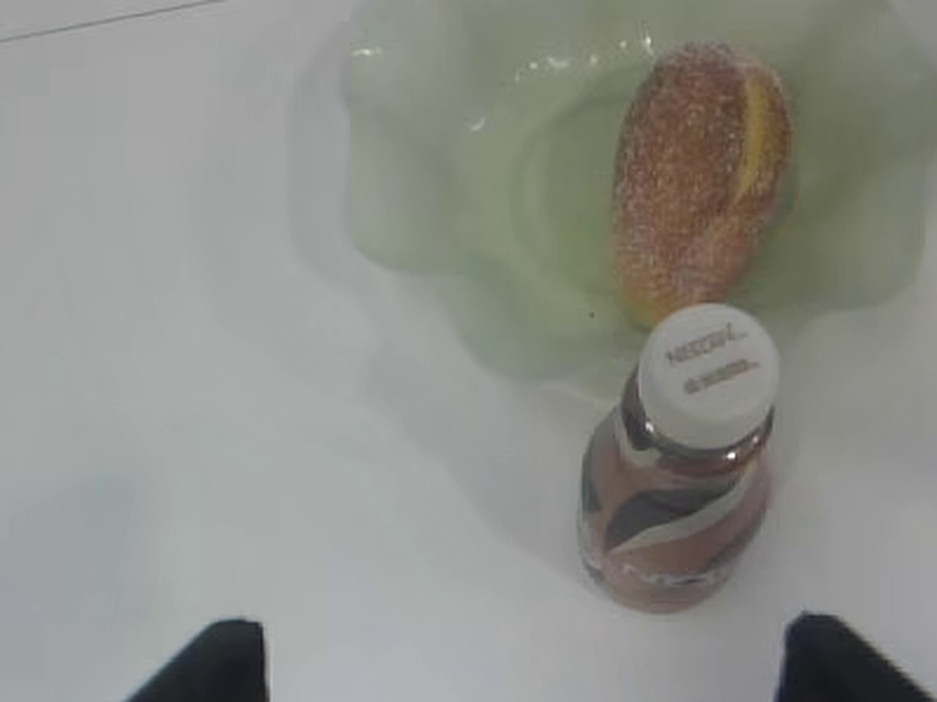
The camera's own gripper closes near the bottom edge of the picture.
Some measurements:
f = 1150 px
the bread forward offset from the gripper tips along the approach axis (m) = 0.306
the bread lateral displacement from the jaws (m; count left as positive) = -0.066
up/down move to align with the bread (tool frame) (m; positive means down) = -0.014
